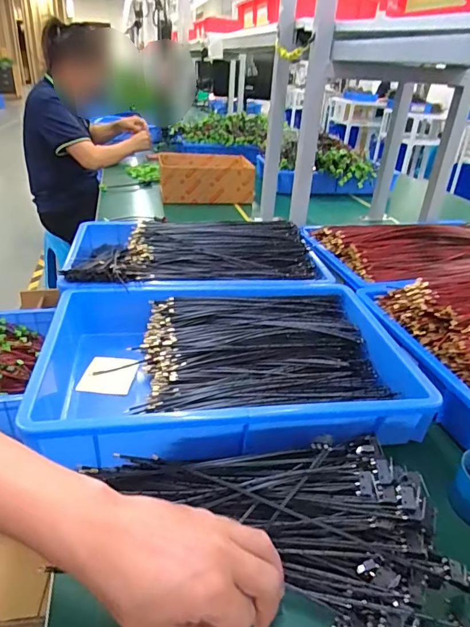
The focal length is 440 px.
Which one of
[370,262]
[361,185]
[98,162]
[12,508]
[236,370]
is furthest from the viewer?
[98,162]

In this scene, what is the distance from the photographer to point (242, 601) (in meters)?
0.301

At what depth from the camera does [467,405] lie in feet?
1.625

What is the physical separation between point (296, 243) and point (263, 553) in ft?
1.861

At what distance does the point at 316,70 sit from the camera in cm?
84.1

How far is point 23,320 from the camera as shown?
1.294 metres

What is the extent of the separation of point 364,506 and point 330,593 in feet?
0.237

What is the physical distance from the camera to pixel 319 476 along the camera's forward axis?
39.7cm

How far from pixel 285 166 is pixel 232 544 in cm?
139.7

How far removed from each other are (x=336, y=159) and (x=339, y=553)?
1.324 m

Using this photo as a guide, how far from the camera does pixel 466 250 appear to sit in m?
0.863

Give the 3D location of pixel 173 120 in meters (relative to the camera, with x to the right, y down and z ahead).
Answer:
(-0.327, -1.032, 2.373)

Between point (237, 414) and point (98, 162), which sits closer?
point (237, 414)

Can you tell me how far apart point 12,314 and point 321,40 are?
3.476ft

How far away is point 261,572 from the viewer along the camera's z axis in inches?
12.33

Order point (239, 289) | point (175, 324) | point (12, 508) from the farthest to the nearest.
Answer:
point (239, 289), point (175, 324), point (12, 508)

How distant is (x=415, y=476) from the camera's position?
15.91 inches

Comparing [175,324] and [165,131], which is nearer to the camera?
[175,324]

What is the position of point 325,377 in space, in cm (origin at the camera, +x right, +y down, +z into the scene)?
(11.6, 8.2, 56.9)

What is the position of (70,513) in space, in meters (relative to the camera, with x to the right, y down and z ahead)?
(-0.109, 0.133, 0.295)

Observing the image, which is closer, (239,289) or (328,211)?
(239,289)

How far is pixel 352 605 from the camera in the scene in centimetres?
34.8

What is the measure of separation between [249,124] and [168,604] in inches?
80.55
